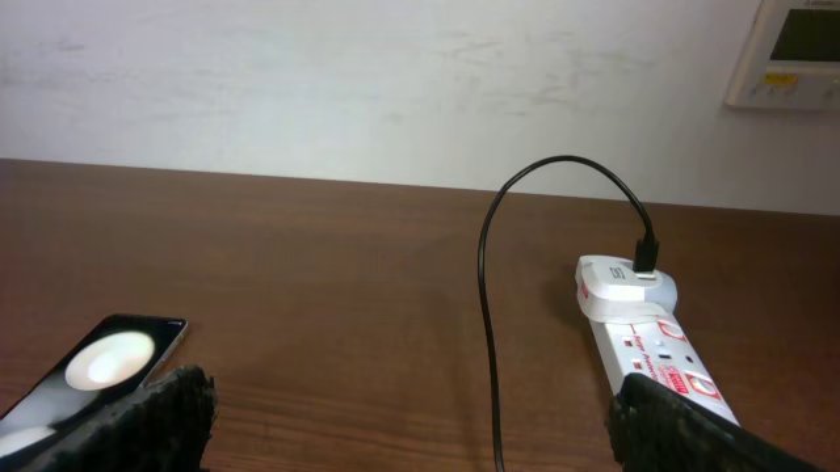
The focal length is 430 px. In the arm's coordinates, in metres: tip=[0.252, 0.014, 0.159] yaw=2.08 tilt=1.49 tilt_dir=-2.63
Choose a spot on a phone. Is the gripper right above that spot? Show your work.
Phone: at (109, 365)
Going straight down, the gripper lands: below the picture
Error right in the picture ≈ -0.222 m
Error up in the picture ≈ 0.156 m
Picture right, in the arm's axes = (cos(yaw), sin(yaw)) = (cos(2.08), sin(2.08)) = (-0.487, 0.873)
Picture up, in the arm's axes = (-sin(yaw), cos(yaw)) = (-0.873, -0.487)
Move = error right × picture right + error up × picture up = -0.222 × (-0.487, 0.873) + 0.156 × (-0.873, -0.487) = (-0.028, -0.270) m
Target = tip + move = (0.252, 0.014) + (-0.028, -0.270) = (0.224, -0.256) m
Length of the move = √((-0.028)² + (-0.270)²) = 0.271 m
Lined up (within 0.02 m)? 0.271 ≥ 0.02, so no
